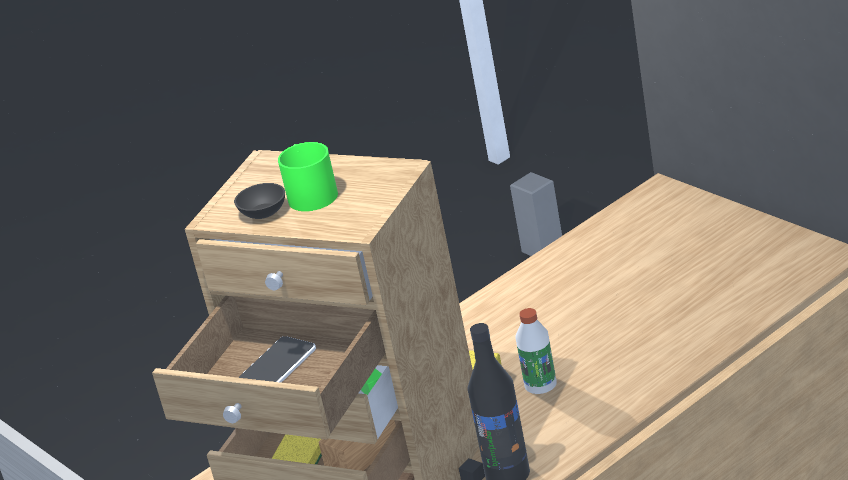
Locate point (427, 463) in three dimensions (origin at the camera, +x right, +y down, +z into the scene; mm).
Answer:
(6, 363, 3201)

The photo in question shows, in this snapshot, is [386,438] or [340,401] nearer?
[340,401]

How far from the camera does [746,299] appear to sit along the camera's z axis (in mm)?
3623

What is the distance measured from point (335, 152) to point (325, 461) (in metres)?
2.962

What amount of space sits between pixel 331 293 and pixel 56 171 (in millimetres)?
3454

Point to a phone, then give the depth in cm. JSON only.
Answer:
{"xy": [279, 360], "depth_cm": 309.8}

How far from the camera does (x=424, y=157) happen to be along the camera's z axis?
595.7 cm

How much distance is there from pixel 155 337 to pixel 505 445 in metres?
2.306

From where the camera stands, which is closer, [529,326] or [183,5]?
[529,326]

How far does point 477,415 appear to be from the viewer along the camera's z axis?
322.2 cm

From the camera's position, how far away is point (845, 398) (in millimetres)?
3307

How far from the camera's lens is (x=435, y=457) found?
3.229 m

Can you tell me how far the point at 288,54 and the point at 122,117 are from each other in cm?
61.3

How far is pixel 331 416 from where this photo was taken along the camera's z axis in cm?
292.9

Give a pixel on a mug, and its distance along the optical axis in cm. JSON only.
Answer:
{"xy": [308, 176], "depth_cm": 303.1}

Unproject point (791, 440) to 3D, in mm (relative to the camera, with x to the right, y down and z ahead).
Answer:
(604, 330, 3237)

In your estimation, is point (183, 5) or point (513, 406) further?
point (183, 5)

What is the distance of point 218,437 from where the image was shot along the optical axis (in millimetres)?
4936

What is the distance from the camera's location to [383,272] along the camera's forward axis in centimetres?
300.1
